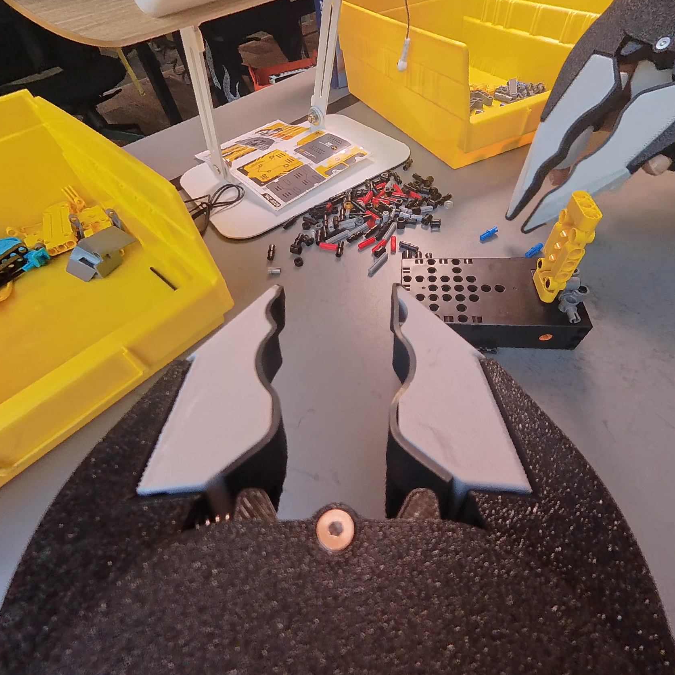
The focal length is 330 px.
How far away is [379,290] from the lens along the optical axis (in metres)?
0.242

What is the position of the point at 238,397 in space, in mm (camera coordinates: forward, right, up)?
(83, -25, -15)

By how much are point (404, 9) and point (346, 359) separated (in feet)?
1.667

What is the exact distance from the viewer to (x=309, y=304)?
0.244m

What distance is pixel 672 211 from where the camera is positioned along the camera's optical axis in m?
0.252

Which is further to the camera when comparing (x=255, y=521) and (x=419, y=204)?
(x=419, y=204)

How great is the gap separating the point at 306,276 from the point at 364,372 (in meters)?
0.098

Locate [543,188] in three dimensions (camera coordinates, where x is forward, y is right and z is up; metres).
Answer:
(0.286, 0.188, 0.137)

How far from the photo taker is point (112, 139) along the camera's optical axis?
182.3 centimetres

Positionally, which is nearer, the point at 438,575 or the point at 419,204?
the point at 438,575

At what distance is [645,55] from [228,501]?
306 mm

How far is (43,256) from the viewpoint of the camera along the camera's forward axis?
0.956ft

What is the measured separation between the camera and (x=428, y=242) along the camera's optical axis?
266 millimetres

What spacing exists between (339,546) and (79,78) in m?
2.374

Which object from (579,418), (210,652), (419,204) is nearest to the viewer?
(210,652)

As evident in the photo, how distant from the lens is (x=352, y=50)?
15.54 inches

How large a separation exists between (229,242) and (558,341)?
10.59 inches

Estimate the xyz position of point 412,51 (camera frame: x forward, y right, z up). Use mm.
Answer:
(292, 70, 270)

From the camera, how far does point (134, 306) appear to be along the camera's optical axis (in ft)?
0.847

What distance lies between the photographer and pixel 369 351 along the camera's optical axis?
0.702ft

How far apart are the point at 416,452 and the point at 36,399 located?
0.185 m

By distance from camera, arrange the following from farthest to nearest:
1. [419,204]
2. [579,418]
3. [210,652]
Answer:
[419,204]
[579,418]
[210,652]
